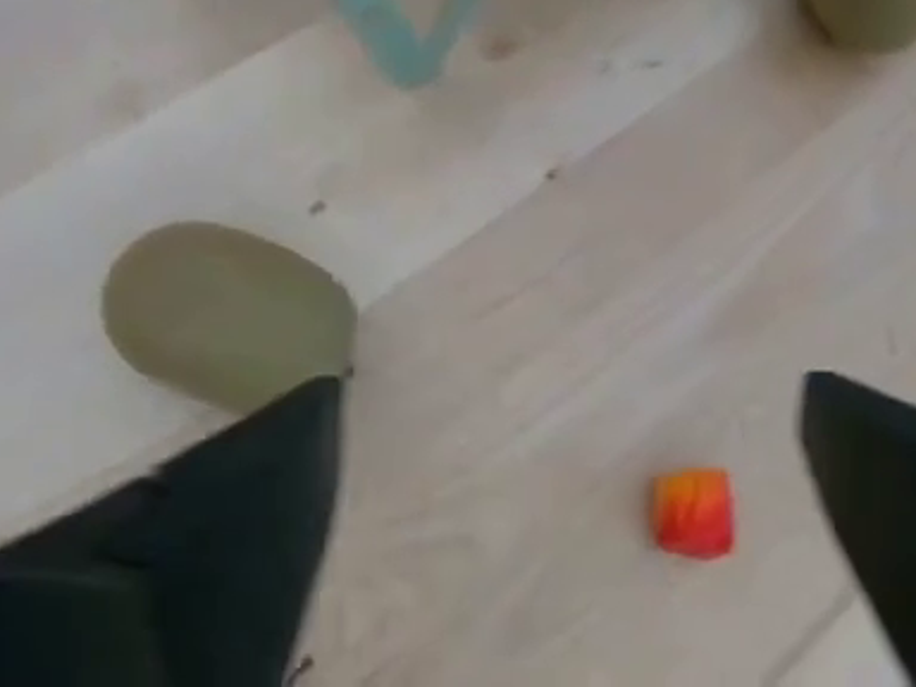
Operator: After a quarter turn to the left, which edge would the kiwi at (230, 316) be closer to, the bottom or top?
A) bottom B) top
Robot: A)
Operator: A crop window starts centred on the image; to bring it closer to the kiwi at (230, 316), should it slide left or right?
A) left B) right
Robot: A)
